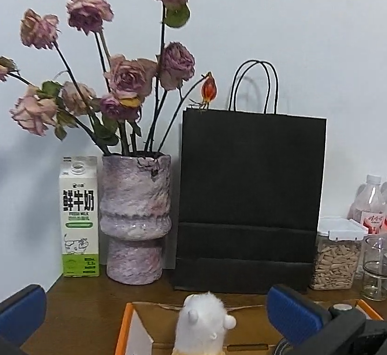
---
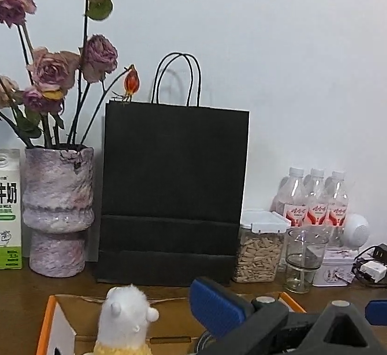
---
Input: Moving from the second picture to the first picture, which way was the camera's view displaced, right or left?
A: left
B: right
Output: A
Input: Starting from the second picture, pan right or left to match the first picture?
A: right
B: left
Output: B
